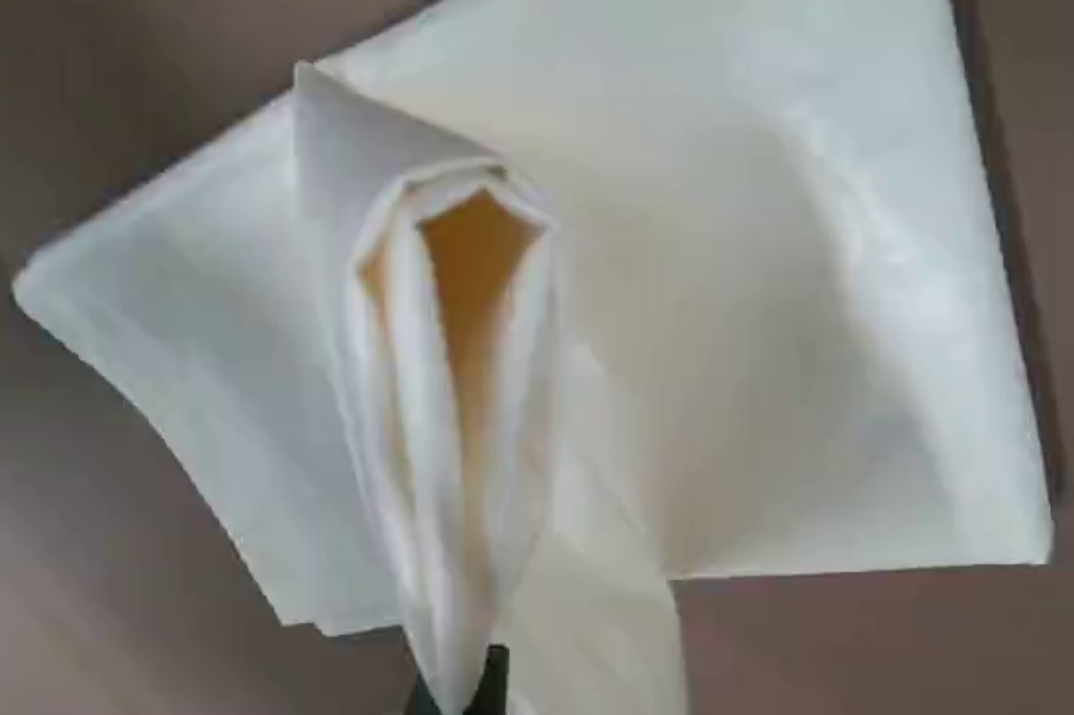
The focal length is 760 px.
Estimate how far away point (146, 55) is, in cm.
28.9
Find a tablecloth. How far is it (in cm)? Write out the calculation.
Pixel: (765, 330)
Opposite edges: (417, 15), (733, 577)
Apparent span = sqrt((733 - 417)^2 + (577 - 15)^2) = 645 px
Actual span: about 24.7 cm
Distance from the camera = focal length * actual span / apparent span = 760 * 24.7 / 645 = 29.1 cm
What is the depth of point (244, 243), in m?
0.311
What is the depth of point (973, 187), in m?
0.224
